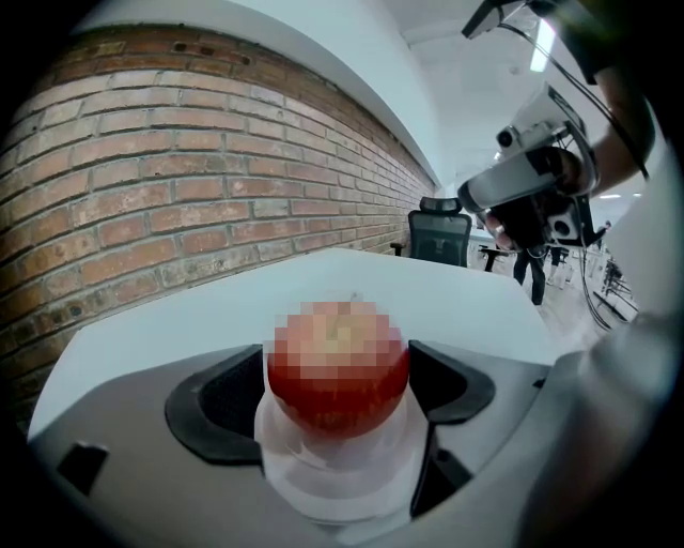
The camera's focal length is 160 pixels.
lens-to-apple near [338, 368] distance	7.0 cm.
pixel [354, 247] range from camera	75.8 cm.
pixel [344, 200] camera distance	64.5 cm.
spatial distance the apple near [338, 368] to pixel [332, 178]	63.9 cm.
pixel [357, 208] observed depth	72.5 cm.
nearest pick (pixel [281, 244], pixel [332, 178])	Pixel [281, 244].
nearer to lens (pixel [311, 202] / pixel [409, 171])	Pixel [311, 202].
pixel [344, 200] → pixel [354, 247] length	22.2 cm.
